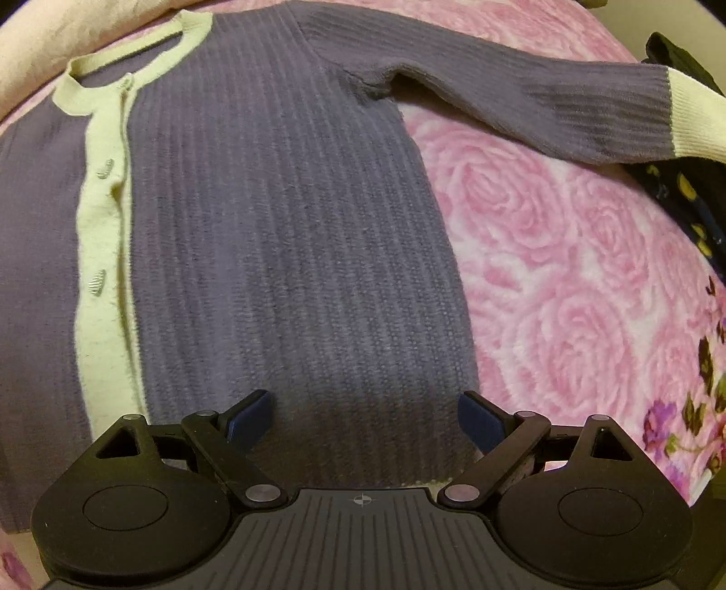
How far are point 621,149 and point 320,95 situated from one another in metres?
0.248

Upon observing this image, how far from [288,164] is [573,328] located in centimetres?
20.7

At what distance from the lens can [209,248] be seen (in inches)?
6.50

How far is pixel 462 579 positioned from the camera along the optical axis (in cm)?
3.7

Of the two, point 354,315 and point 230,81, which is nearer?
point 354,315

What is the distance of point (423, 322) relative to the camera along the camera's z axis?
0.170 m

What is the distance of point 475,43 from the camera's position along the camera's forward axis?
23.8 cm

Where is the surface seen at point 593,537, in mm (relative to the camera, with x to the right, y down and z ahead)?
(40, 38, 38)

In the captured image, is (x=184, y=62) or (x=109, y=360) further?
(x=184, y=62)

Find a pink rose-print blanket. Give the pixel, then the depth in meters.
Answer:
[566,282], 0.201 meters

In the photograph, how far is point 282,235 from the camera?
17.1 cm

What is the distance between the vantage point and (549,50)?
0.281m

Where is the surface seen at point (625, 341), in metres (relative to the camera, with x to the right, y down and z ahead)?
(0.196, 0.020, 0.198)

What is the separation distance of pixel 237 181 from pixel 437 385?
155 mm

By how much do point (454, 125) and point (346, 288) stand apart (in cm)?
15.7

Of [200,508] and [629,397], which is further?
[629,397]

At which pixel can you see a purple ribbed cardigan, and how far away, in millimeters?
[282,236], 171 millimeters

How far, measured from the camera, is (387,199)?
18.5 centimetres

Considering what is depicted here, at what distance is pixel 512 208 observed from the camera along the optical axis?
20.9 cm
